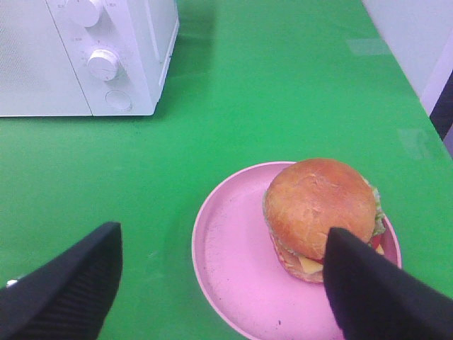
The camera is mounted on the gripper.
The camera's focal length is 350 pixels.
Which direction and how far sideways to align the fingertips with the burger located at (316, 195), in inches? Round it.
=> Roughly 3 inches right.
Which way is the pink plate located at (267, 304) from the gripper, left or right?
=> Pretty sure it's right.
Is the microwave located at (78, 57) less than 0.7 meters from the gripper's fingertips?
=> yes
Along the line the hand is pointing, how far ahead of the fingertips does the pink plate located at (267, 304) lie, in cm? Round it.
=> 16 centimeters ahead.
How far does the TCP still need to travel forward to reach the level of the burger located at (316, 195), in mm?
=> 175 millimeters along the approach axis.
